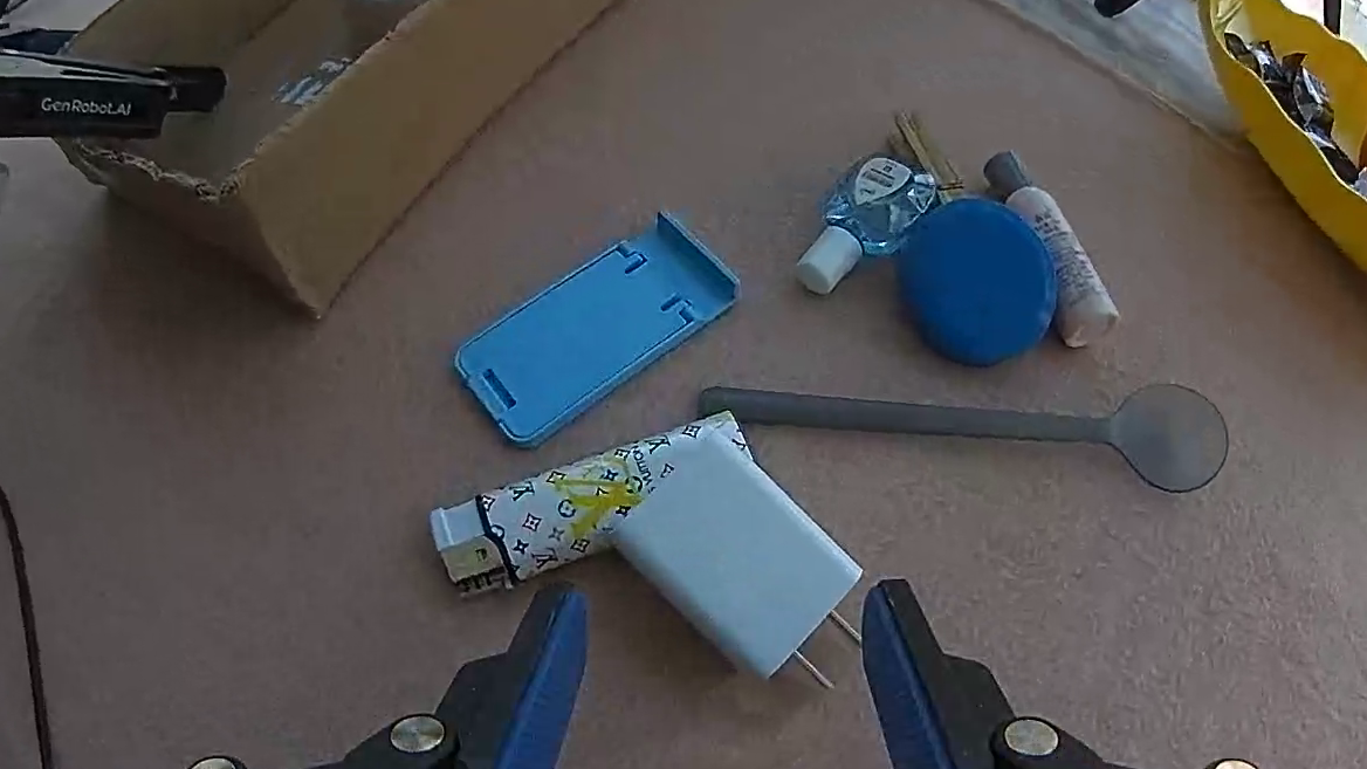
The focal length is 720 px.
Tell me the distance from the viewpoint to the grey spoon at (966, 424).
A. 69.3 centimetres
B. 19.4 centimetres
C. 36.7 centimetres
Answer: B. 19.4 centimetres
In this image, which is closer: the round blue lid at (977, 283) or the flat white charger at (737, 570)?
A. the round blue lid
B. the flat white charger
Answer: B. the flat white charger
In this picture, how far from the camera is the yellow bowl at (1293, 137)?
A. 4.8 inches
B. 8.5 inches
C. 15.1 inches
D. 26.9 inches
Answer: B. 8.5 inches
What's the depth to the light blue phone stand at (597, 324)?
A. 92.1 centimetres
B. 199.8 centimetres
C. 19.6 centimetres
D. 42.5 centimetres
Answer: C. 19.6 centimetres
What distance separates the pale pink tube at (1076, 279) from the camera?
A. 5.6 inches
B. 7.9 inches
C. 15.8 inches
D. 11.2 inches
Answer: B. 7.9 inches
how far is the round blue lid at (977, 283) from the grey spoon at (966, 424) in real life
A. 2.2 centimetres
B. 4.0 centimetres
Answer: B. 4.0 centimetres
